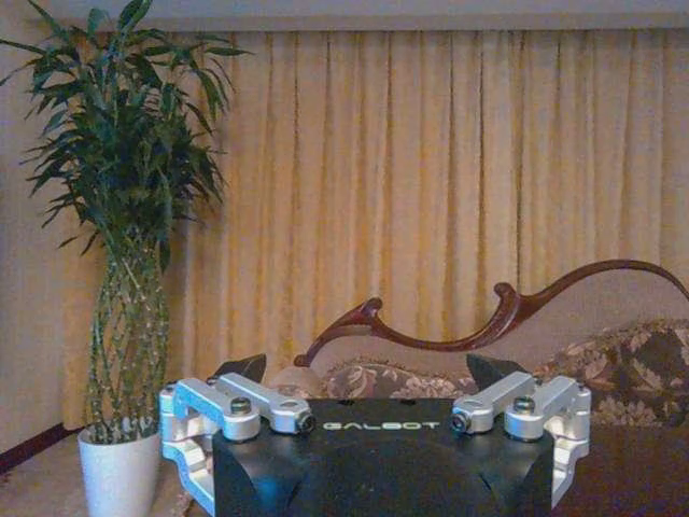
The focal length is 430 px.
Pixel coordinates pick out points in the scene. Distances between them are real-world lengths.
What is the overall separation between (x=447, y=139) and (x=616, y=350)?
1.360 meters

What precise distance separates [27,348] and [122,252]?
3.388 feet

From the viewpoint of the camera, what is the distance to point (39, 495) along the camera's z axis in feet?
6.145

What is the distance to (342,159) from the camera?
93.65 inches

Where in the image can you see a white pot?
(117,473)

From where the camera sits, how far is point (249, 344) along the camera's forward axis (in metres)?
2.428

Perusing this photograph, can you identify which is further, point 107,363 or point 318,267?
point 318,267

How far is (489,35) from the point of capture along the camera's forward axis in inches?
91.36

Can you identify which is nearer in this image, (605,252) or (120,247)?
(120,247)

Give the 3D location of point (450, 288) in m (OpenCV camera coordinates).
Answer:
(0.574, 0.132, 2.342)

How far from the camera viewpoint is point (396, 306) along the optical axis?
2.358 m

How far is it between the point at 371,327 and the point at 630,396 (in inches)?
38.47

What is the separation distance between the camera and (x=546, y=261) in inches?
93.07

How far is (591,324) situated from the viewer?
1.716m

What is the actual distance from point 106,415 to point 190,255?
93.6cm

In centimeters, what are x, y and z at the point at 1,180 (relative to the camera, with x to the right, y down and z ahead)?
(-167.8, -40.8, 204.1)

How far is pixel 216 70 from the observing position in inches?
94.95
